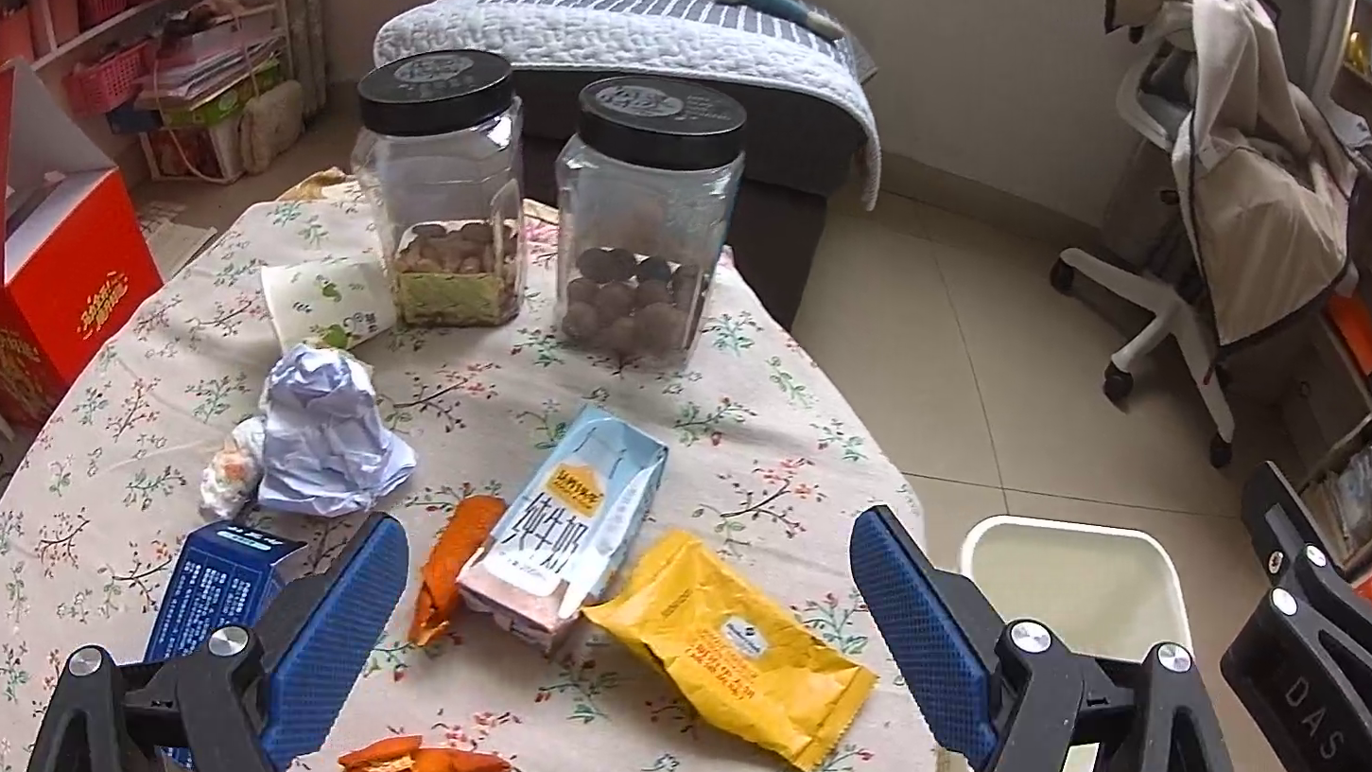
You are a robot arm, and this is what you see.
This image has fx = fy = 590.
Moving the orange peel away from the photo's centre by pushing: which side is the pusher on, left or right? right
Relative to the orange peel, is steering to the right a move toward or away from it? away from
